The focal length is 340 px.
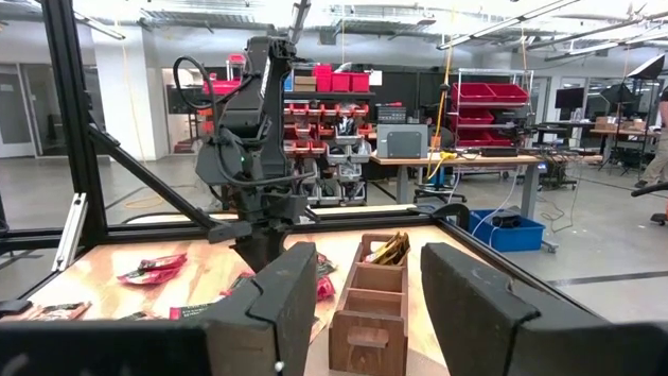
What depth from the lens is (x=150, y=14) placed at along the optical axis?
4445 mm

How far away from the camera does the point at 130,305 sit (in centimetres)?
47.0

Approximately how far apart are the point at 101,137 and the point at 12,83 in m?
5.590

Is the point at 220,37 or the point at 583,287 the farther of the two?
the point at 220,37

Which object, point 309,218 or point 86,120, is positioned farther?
point 309,218

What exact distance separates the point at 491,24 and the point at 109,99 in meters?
5.232

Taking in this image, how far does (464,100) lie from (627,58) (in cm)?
286.0

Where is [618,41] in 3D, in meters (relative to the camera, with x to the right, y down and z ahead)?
(4.080, -2.089, 4.886)

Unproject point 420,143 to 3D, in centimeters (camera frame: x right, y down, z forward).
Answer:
(69.1, -35.1, 274.8)

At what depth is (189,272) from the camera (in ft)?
1.869

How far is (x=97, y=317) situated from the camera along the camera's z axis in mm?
442

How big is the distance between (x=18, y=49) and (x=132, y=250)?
555.8 cm

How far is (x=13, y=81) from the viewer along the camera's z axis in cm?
452.0

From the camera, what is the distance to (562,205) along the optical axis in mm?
4086

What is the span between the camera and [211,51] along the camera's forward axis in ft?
15.977

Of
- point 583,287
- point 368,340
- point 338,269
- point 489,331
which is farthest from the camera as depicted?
point 583,287

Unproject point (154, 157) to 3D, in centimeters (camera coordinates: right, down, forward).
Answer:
(-258.0, -43.2, 490.8)

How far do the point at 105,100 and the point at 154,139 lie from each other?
0.764 metres

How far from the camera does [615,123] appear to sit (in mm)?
4468

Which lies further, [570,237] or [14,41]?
[14,41]

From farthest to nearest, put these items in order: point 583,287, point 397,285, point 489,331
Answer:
point 583,287 → point 397,285 → point 489,331

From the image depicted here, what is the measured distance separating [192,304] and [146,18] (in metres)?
5.202

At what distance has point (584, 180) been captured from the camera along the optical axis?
5.141 meters
